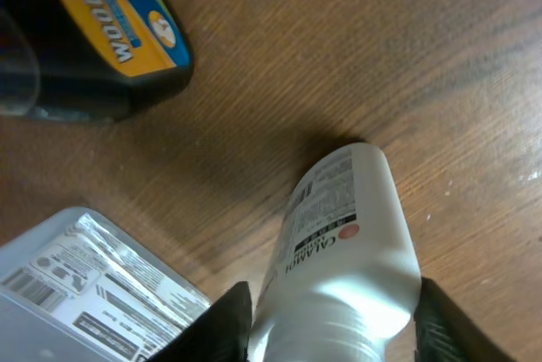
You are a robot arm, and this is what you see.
(1) If the items were numbered upward starting from the bottom of the picture, which of the yellow label at (111, 43) or the white lotion bottle at (347, 241) gets the larger number?
Solution: the yellow label
(2) From the camera's spot, on which side of the yellow label at (111, 43) should I tell someone to look for the white lotion bottle at (347, 241), left or right?
Solution: right
(3) To keep the yellow label at (111, 43) in the shot while discarding one half, right or left, which half goes?
Solution: right
(4) Which way, leftward or rightward in the camera's view, must the foil-faced pack at (91, 291) be slid to knock into the white lotion bottle at (347, 241)?
Solution: rightward
(5) Towing the yellow label at (111, 43) and the foil-faced pack at (91, 291) away from the lens together, is the yellow label at (111, 43) the trailing one?
Solution: yes
